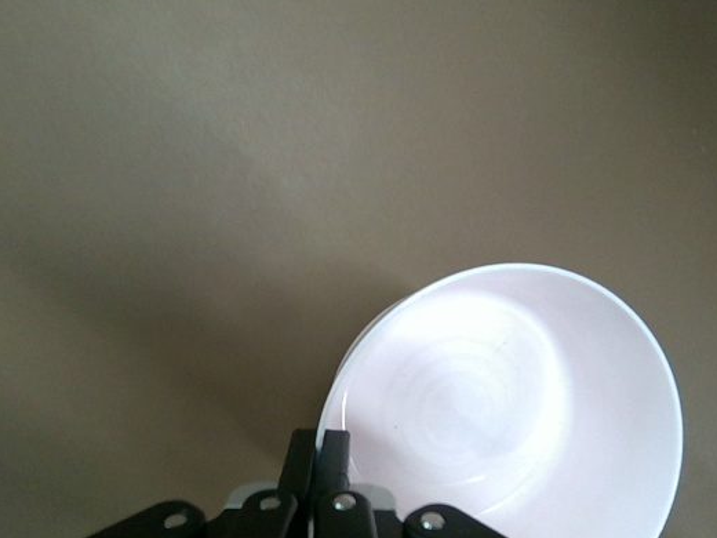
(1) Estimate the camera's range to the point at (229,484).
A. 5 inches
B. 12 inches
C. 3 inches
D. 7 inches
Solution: B
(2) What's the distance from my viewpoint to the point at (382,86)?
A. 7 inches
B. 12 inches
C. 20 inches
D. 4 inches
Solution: B
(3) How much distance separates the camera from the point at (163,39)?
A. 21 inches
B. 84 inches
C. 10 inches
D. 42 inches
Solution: C
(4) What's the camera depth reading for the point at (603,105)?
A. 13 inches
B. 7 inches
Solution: A
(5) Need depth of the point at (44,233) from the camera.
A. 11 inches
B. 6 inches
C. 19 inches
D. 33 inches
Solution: A
